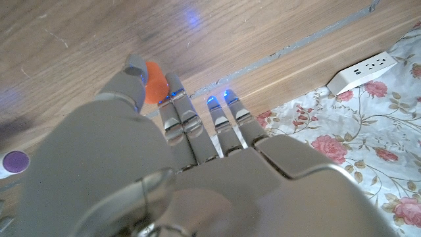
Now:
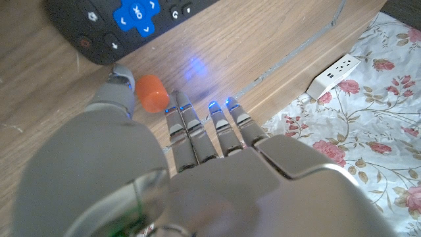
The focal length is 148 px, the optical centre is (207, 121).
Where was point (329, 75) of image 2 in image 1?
[355, 71]
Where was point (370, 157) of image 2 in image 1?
[372, 160]
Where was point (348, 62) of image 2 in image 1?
[383, 61]
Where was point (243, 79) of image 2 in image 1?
[258, 51]
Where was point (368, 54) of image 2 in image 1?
[409, 57]
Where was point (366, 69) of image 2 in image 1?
[402, 73]
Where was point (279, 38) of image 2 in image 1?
[304, 12]
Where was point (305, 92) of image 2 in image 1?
[325, 85]
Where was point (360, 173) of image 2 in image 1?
[356, 173]
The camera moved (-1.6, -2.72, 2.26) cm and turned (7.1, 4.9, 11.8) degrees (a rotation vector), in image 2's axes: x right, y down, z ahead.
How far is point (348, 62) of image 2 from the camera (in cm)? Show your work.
Match in image 1: (383, 61)
Lens distortion: small
Corrected for the turn = (383, 61) rotated by (-7.1, -4.9, -11.8) degrees = (336, 57)
Parallax in x = 336 - 348 = -12 px
Pixels from centre = 336 - 207 = 129 px
Depth = (focal length · move right - pixels from centre · move ahead) / parallax = (148 · (-1.6) - 129 · 2.26) / (-12) = (-236.8 - 291.54) / (-12) = -528.34 / (-12) = 44.0 cm
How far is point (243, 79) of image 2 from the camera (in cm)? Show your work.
Match in image 1: (258, 51)
Lens distortion: small, but non-square pixels can throw off triangulation
Depth ≈ 24.4 cm
